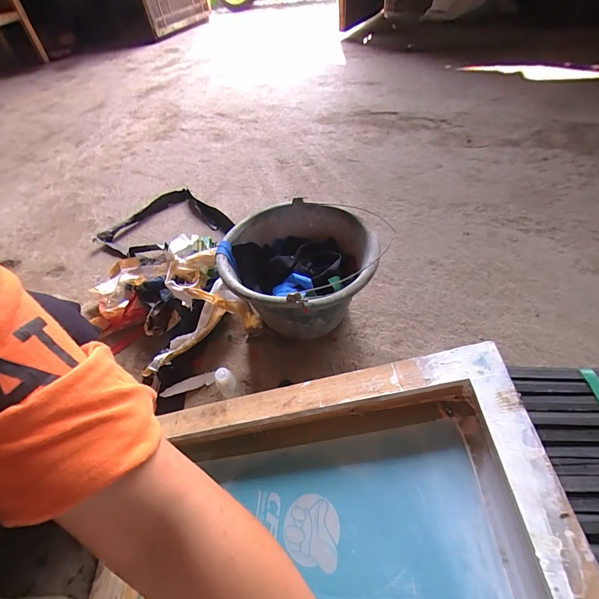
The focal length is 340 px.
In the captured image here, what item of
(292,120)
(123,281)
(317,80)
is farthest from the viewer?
(317,80)

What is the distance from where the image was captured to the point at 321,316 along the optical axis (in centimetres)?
52.7

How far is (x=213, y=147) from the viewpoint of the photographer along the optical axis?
114.3cm

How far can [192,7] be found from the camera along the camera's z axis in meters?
2.190

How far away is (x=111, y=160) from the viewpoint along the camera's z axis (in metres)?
1.153

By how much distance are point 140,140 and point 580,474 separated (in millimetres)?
1409

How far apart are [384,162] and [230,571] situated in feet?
3.314

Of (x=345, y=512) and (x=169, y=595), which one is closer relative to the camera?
(x=169, y=595)

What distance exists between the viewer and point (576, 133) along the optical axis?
3.484 feet

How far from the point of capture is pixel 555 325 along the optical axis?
59.0 centimetres

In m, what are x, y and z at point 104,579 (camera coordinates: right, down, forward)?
(-0.211, 0.303, 0.365)

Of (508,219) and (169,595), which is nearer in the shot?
(169,595)

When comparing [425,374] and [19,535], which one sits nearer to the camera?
[425,374]

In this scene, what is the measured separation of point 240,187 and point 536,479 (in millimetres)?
899

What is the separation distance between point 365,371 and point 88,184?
3.508ft

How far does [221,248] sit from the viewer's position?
1.835ft

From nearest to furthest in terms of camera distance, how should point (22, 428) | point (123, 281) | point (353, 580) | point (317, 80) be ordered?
point (22, 428) → point (353, 580) → point (123, 281) → point (317, 80)

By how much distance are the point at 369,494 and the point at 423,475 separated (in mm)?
59

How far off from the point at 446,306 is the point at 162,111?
1.355 meters

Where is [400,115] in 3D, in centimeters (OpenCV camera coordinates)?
(35.1, -64.2, 117.6)

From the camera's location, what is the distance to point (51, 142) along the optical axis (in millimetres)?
1261

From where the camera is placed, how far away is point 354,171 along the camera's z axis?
3.162 feet

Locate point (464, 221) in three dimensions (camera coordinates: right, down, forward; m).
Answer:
(0.386, -0.182, 0.789)
